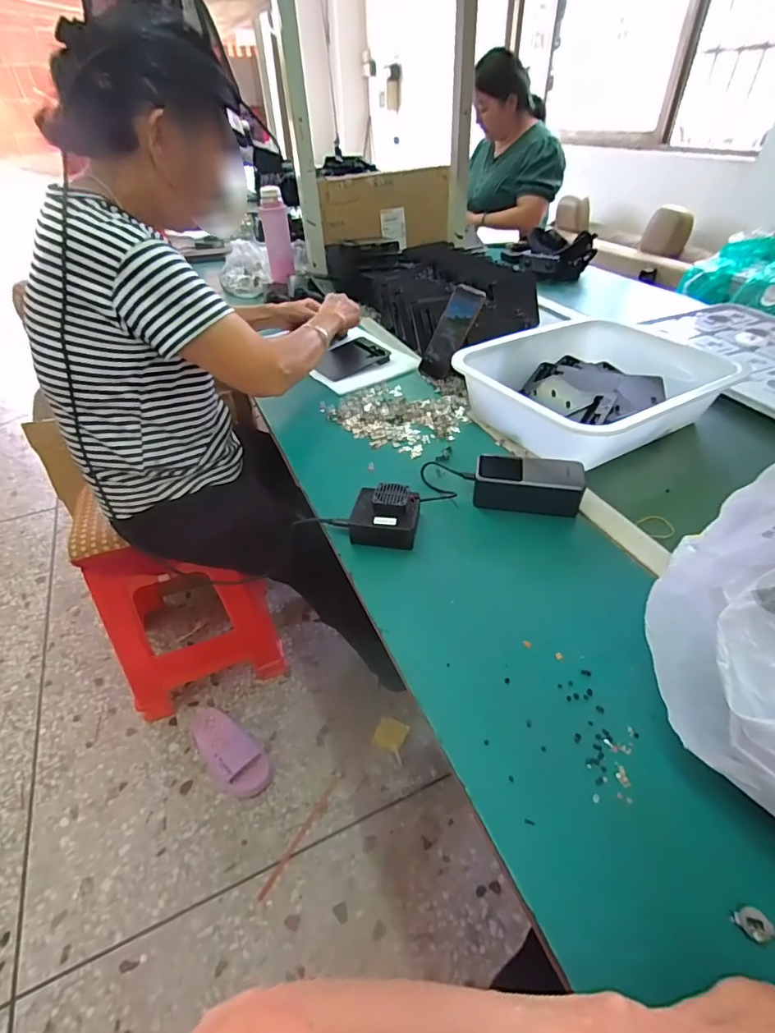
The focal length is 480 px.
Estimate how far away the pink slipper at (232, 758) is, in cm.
106.0
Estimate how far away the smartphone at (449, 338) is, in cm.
85.0
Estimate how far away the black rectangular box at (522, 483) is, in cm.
59.4
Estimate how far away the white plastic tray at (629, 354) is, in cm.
74.2
